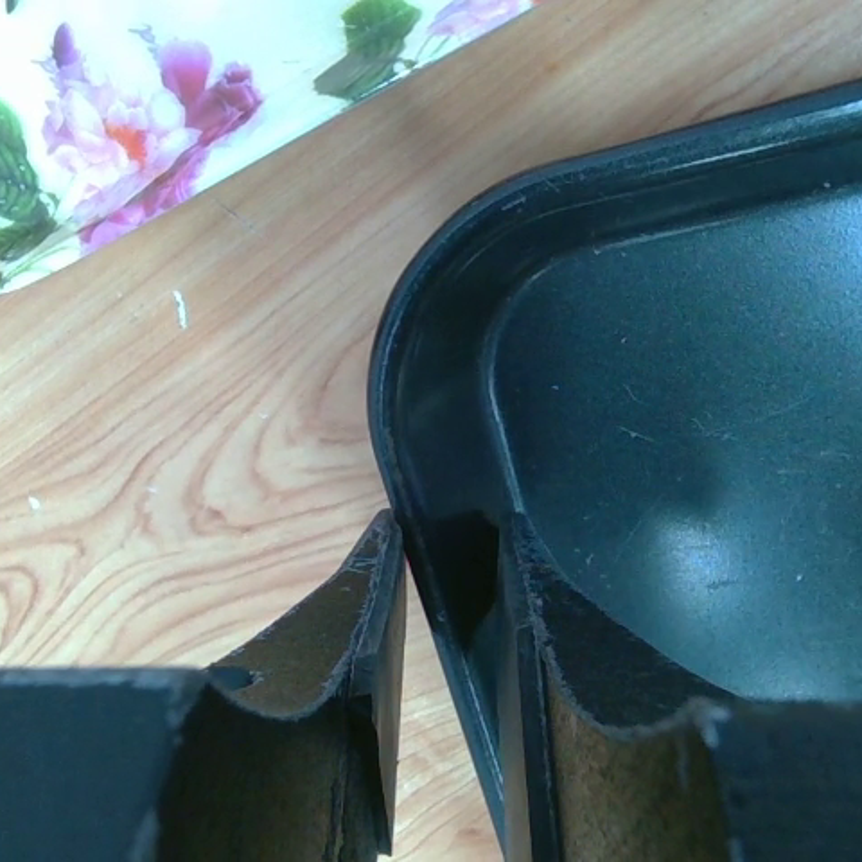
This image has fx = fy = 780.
Input: Please report the left/right offset of the black tray near (792, 351) from the gripper. I need it in centimeters. No need to be exact. Answer in JSON. Use signs: + is right.
Output: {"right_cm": 6}
Input: Would the black tray near (792, 351) remain out ahead of the end effector after it moves 4 centimetres forward? Answer in JSON.
Output: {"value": false}
